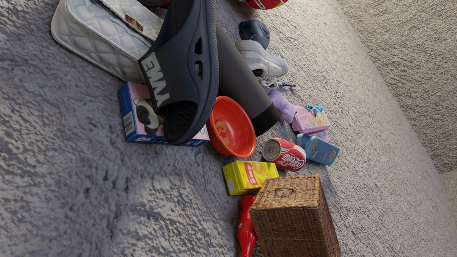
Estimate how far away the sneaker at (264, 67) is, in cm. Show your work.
Edge pixels: (241, 40), (275, 88)
Actual size across the view ≈ 15.1 cm
Size in pixels = √((275 − 241)² + (88 − 40)²) = 59 px
Focal length ≈ 330 px
Distance from the camera = focal length × actual size ÷ size in pixels = 330 × 15.1 ÷ 59 = 84.5 cm
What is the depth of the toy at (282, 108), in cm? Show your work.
Edge pixels: (271, 90), (292, 120)
Actual size across the view ≈ 10.0 cm
Size in pixels = √((292 − 271)² + (120 − 90)²) = 37 px
Distance from the camera = focal length × actual size ÷ size in pixels = 330 × 10.0 ÷ 37 = 89.2 cm
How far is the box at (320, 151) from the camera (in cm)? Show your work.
Edge pixels: (296, 138), (337, 156)
Actual size across the view ≈ 12.3 cm
Size in pixels = √((337 − 296)² + (156 − 138)²) = 45 px
Distance from the camera = focal length × actual size ÷ size in pixels = 330 × 12.3 ÷ 45 = 90.2 cm
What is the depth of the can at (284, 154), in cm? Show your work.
Edge pixels: (263, 144), (305, 164)
Actual size across the view ≈ 10.6 cm
Size in pixels = √((305 − 263)² + (164 − 144)²) = 47 px
Distance from the camera = focal length × actual size ÷ size in pixels = 330 × 10.6 ÷ 47 = 74.4 cm
